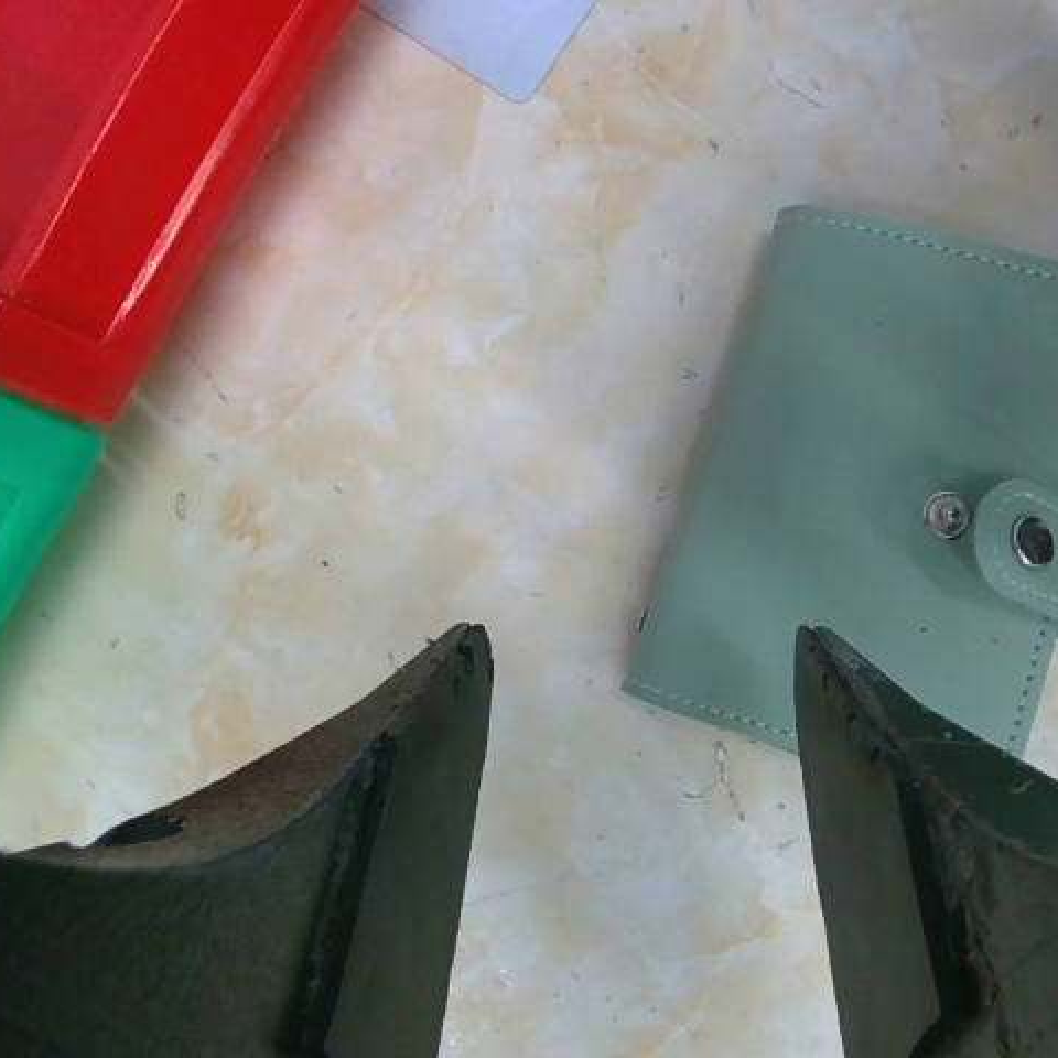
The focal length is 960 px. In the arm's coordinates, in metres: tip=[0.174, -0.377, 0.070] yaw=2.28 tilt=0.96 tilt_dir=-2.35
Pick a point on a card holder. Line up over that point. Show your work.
Card holder: pixel (887, 519)
Going straight down, the gripper lands at: (662, 645)
Gap right in the image ≈ 0.044 m
Gap up in the image ≈ 0.025 m
Image right, in the arm's axes = (cos(yaw), sin(yaw)) = (cos(2.28), sin(2.28)) = (-0.651, 0.759)
Image up, in the arm's axes = (-sin(yaw), cos(yaw)) = (-0.759, -0.651)
Move = gap right × image right + gap up × image up = 0.044 × (-0.651, 0.759) + 0.025 × (-0.759, -0.651) = (-0.048, 0.017) m
Target = tip + move = (0.174, -0.377) + (-0.048, 0.017) = (0.126, -0.360) m
Length of the move = √((-0.048)² + 0.017²) = 0.051 m
Already lined up (within 0.02 m)? 0.051 ≥ 0.02, so no
